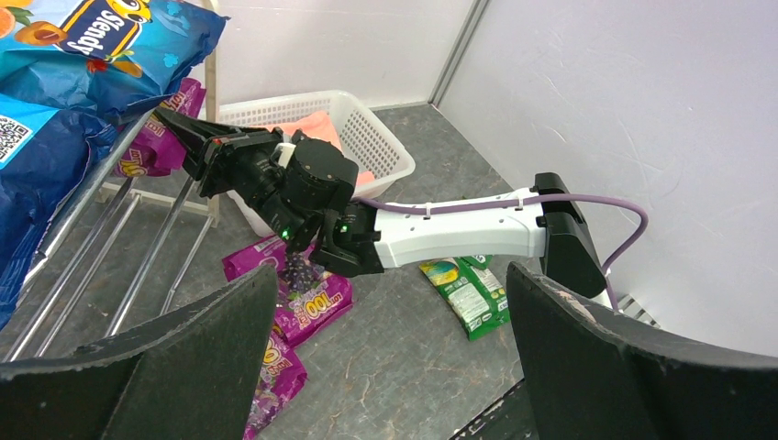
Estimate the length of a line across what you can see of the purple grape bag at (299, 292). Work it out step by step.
Real size ≈ 16.5 cm
Endpoints: (254, 243), (329, 324)
Apparent size = √((329 − 254)² + (324 − 243)²) = 110 px
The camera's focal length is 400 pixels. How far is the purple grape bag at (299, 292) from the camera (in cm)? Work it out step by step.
Depth = focal length × real size / apparent size = 400 × 16.5 / 110 = 60.0 cm
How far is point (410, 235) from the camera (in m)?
0.423
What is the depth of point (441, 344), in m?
0.660
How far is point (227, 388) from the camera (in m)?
0.104
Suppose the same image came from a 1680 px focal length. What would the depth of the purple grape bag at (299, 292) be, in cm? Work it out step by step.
Depth = focal length × real size / apparent size = 1680 × 16.5 / 110 = 252.0 cm
